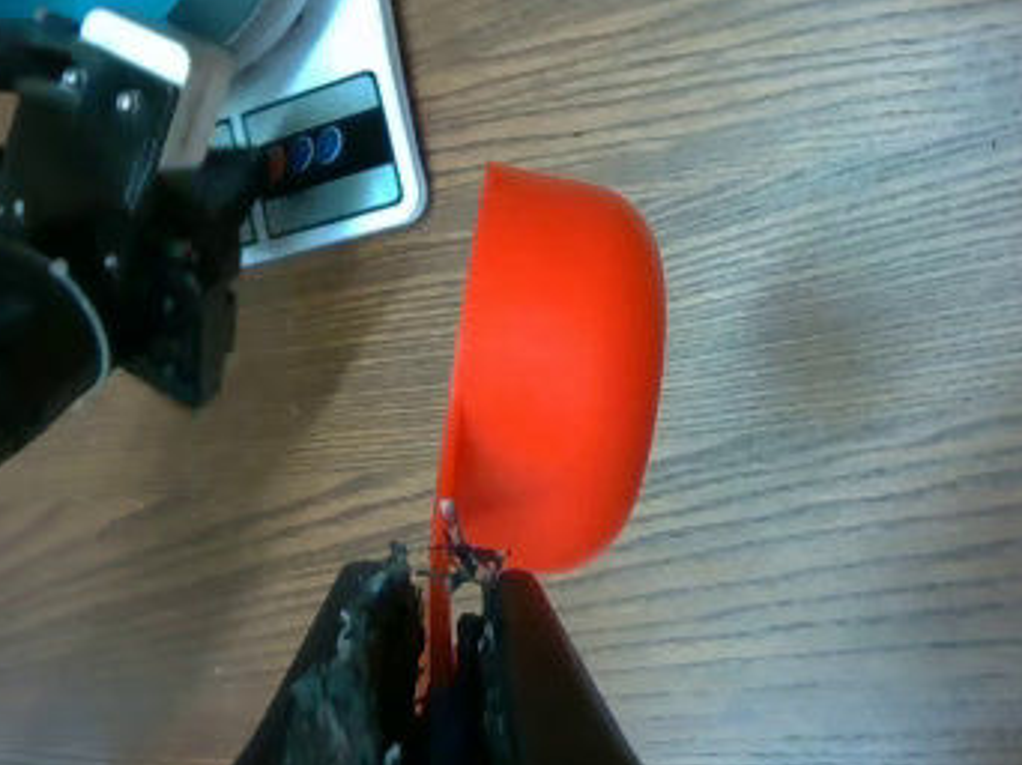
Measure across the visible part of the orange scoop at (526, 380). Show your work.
True span ≈ 2.6 cm
Endpoints: (456, 370), (654, 399)
Span in pixels = √((654 - 456)² + (399 - 370)²) = 200 px
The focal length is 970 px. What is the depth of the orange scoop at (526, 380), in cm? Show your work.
Depth = focal length × true span / span in pixels = 970 × 2.6 / 200 = 12.6 cm
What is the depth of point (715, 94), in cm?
35.3
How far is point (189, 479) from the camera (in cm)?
44.7
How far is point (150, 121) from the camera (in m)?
0.294
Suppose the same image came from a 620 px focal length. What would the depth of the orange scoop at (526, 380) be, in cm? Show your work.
Depth = focal length × true span / span in pixels = 620 × 2.6 / 200 = 8.1 cm
